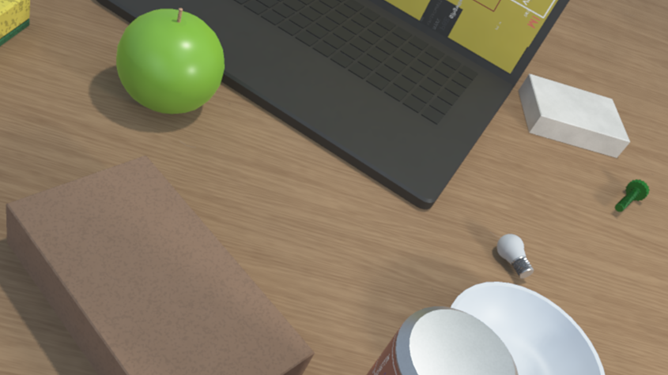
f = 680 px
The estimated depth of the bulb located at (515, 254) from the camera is fifty centimetres.
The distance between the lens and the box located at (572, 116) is sixty-four centimetres.
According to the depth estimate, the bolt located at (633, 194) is sixty centimetres from the camera.
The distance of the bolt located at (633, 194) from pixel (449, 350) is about forty-one centimetres.
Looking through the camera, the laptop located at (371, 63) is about sixty-two centimetres away.
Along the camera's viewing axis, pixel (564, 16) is eighty-five centimetres out.
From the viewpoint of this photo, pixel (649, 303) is fifty-three centimetres away.
